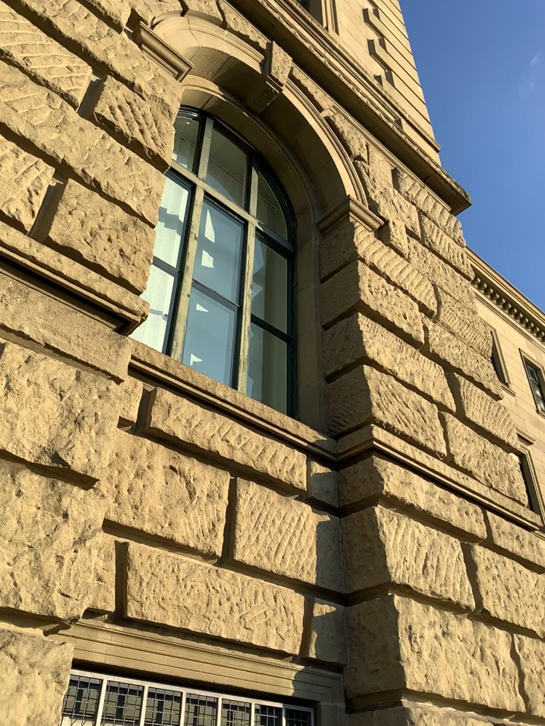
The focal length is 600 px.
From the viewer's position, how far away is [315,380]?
171 inches

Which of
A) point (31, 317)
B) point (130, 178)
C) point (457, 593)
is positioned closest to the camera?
point (31, 317)

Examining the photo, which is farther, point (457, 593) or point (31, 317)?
point (457, 593)

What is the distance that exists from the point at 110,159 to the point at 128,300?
901 mm

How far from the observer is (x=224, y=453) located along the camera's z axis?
3.23 meters

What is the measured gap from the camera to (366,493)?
11.7 ft

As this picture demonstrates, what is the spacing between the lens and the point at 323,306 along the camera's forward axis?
4.67 metres

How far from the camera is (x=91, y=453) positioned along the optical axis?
2271 mm

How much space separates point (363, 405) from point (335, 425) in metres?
0.24

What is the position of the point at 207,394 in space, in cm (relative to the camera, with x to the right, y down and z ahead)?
(-36, 22, 338)

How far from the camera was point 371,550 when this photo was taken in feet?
11.0

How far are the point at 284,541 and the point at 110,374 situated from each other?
4.46 feet

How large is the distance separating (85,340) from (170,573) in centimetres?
110

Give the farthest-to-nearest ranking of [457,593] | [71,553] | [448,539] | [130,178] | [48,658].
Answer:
[448,539]
[457,593]
[130,178]
[71,553]
[48,658]

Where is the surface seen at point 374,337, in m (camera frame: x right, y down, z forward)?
(0.75, -0.13, 4.37)

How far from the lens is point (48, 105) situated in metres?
3.05

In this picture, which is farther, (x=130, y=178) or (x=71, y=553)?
(x=130, y=178)

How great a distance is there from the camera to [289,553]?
10.6 ft

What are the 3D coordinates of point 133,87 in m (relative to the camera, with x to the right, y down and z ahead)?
(-0.85, -1.64, 3.70)

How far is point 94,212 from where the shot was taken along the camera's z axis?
293 cm

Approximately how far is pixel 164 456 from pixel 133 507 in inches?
12.5

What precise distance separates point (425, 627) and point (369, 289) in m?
2.44
